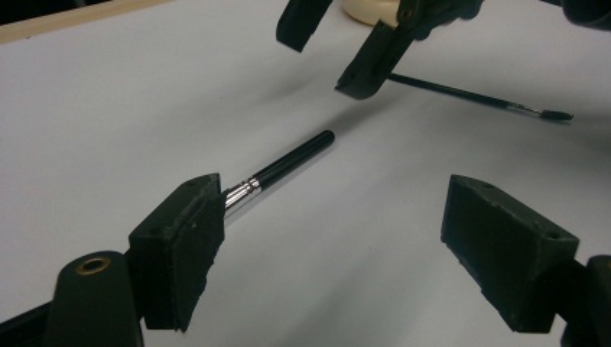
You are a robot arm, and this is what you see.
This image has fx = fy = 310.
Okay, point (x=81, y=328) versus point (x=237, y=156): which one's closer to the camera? Point (x=81, y=328).
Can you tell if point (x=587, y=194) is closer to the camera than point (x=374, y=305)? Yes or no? No.
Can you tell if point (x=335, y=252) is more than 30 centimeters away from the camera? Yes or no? No.
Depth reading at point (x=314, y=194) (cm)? 21.1 centimeters.
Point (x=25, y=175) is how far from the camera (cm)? 20.3 centimeters.
